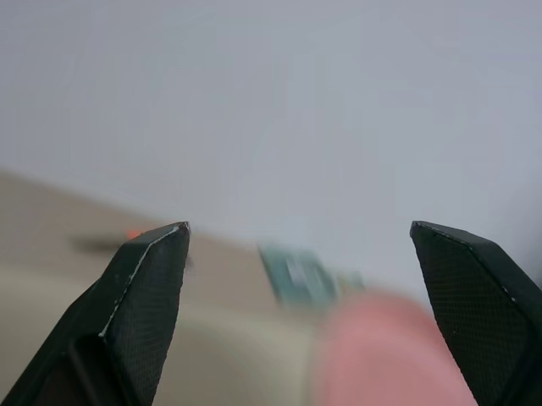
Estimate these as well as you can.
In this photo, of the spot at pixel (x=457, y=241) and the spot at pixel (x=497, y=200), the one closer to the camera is the spot at pixel (x=457, y=241).
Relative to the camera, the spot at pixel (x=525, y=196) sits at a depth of 843 millimetres.
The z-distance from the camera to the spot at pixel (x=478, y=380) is 70 millimetres.
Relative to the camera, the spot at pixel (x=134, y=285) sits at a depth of 64 millimetres.
